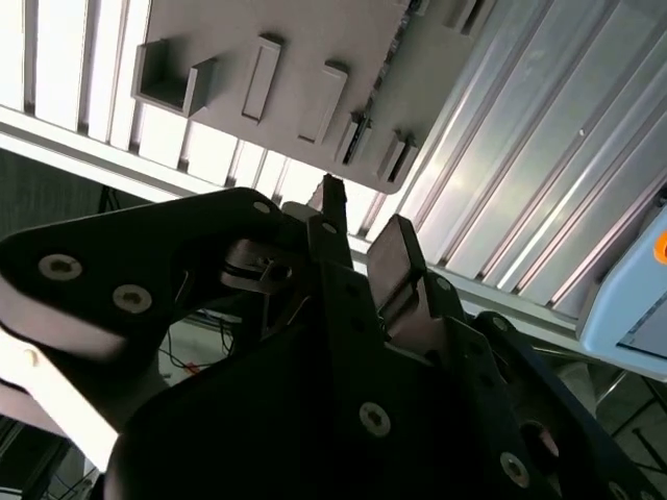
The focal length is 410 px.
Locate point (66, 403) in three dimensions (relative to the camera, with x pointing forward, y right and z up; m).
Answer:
(0.067, -0.044, -0.026)

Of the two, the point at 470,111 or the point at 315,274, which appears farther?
the point at 470,111

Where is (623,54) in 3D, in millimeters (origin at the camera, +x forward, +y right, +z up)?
(281, 201, 133)

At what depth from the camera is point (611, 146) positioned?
1.031ft

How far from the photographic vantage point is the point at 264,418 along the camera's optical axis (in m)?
0.066

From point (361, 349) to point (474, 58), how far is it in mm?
271

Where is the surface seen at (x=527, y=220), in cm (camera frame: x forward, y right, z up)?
(35.0, 16.6, 2.3)

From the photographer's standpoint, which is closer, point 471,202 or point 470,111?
point 470,111

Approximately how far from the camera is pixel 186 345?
4.620ft

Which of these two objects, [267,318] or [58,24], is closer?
[267,318]

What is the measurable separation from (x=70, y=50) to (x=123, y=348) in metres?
0.314

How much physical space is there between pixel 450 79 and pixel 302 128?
0.360 feet

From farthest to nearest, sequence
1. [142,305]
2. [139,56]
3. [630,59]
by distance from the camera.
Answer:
[630,59], [139,56], [142,305]

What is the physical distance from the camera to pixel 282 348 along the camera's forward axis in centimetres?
8.1

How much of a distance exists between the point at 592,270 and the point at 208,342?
4.124ft

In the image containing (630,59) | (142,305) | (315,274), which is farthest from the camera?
(630,59)

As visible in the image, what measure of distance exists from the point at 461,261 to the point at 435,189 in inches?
3.04

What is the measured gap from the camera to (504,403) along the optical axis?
0.083 meters

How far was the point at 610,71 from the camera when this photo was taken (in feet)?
0.942

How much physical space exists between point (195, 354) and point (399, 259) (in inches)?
56.31

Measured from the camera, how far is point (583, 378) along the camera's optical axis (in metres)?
1.431

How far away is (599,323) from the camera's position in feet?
1.175

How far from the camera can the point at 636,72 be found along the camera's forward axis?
11.28 inches
